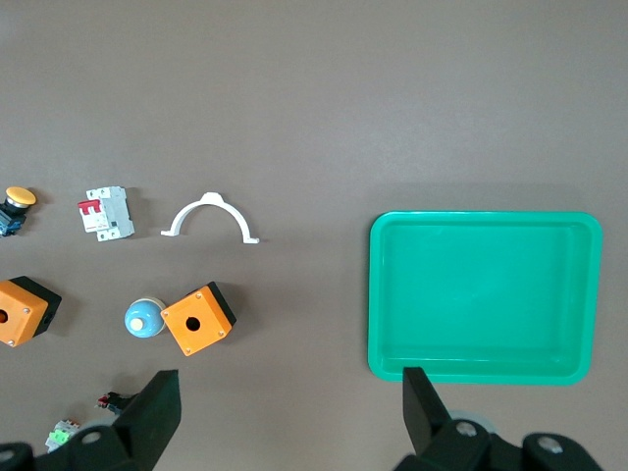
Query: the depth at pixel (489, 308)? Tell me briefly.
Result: Pixel (489, 308) appears at a camera distance of 22.9 in.
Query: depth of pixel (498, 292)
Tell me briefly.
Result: The z-distance from the camera to pixel (498, 292) is 22.7 in.
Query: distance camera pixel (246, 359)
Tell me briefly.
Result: The range from the camera to pixel (246, 359) is 24.4 in.
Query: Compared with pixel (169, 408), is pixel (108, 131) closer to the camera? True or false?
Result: False.
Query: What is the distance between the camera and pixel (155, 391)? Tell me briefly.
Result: The distance between the lens and pixel (155, 391) is 5.1 in.
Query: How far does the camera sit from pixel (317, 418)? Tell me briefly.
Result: Along the camera's viewing axis, pixel (317, 418) is 24.6 in out.
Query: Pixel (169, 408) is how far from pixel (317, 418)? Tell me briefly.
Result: As the crow flies, pixel (317, 418) to pixel (169, 408) is 21.4 in.
